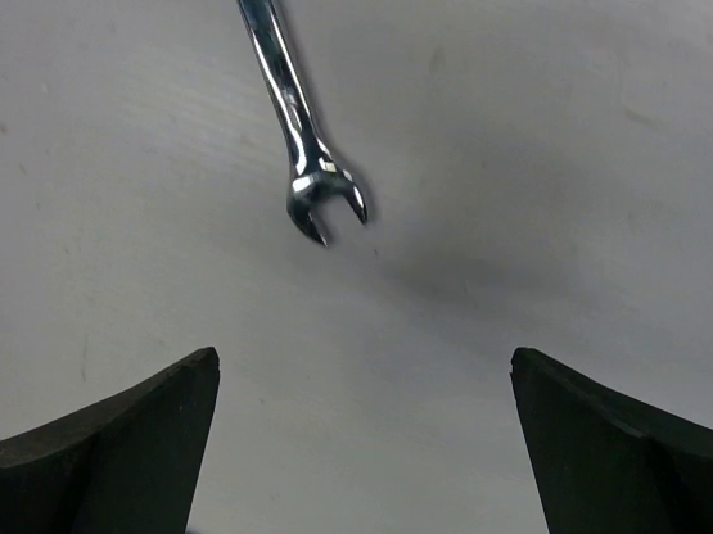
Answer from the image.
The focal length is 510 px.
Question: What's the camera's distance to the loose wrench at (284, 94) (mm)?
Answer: 168 mm.

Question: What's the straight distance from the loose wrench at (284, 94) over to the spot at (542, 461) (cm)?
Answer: 13.4 cm.

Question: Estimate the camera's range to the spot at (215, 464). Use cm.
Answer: 24.9 cm.

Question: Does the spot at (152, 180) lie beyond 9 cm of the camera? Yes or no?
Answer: Yes.

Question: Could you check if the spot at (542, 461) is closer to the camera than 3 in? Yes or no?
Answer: No.

